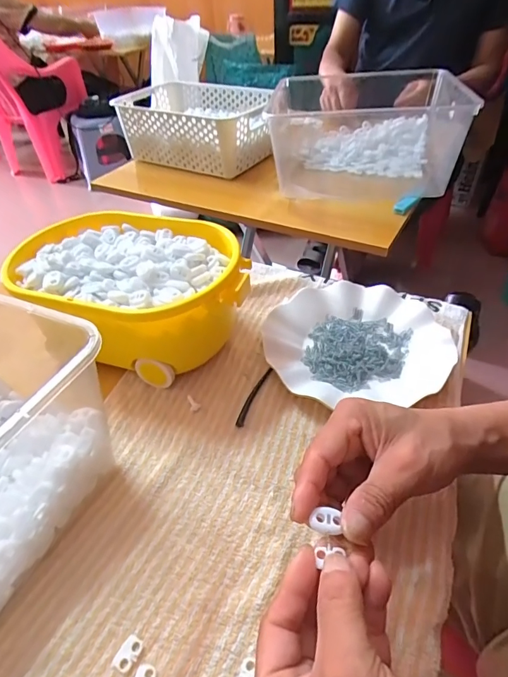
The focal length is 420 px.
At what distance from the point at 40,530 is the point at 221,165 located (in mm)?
685

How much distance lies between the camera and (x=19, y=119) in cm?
197.5

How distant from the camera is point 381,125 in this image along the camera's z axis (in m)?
0.826

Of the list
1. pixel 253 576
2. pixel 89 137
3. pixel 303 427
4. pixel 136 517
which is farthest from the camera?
pixel 89 137

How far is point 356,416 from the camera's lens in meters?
0.275

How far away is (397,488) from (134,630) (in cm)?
19.2

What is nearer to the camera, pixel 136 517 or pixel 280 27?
pixel 136 517

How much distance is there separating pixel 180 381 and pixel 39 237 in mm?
223

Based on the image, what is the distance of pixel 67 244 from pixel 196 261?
0.481 ft

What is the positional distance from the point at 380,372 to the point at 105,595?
29.7 centimetres

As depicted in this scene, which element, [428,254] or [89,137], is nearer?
[428,254]

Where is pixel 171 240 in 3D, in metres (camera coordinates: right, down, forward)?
(-0.089, -0.106, 0.451)

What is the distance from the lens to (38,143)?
203.8 centimetres

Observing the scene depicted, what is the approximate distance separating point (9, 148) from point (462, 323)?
2.502 meters

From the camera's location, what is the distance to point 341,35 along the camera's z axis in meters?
1.104

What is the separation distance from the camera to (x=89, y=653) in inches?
10.43

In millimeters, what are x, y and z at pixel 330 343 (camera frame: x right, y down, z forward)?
(80, 6, 438)

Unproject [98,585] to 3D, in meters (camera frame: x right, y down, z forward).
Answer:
(-0.108, 0.172, 0.293)

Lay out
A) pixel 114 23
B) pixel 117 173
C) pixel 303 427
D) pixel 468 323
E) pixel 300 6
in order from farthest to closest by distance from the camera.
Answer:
pixel 114 23 → pixel 300 6 → pixel 117 173 → pixel 468 323 → pixel 303 427

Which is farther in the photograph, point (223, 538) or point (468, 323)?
point (468, 323)

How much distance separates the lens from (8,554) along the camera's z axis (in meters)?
0.267

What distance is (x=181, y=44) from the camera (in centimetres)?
127.7

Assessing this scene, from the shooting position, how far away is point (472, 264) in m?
1.525
